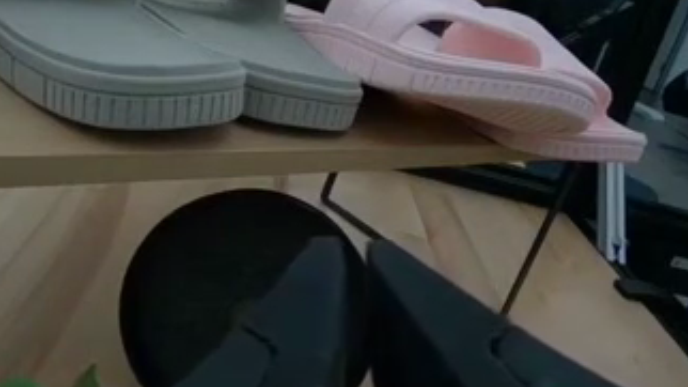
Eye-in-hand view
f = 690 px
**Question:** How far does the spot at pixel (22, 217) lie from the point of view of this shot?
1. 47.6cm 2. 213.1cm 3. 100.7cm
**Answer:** 1

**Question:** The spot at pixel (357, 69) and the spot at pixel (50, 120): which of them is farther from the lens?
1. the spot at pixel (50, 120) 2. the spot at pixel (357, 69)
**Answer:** 2

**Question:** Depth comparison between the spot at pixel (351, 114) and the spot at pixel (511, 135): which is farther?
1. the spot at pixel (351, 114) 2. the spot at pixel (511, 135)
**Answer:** 2

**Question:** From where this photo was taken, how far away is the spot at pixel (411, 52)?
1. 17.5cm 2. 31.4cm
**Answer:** 2

